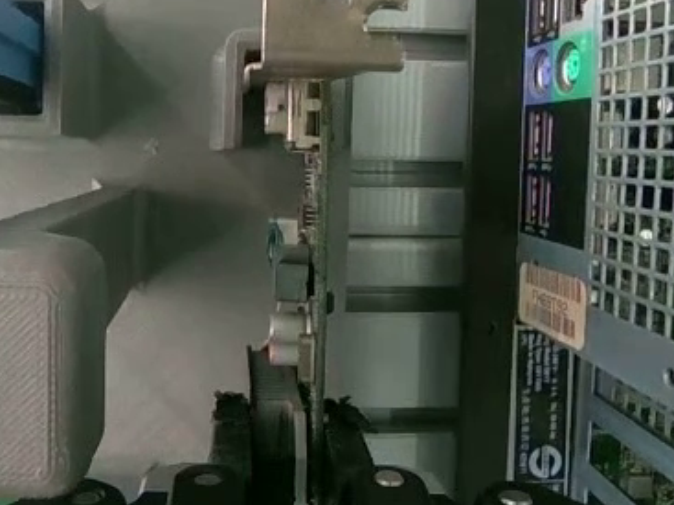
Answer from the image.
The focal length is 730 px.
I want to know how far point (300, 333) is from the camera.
Around 151 mm

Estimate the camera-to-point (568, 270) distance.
Around 193 mm

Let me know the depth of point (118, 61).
Around 207 mm

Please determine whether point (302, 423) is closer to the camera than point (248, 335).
Yes

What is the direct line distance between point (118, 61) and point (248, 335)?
Around 92 mm

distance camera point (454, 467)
Around 245 mm

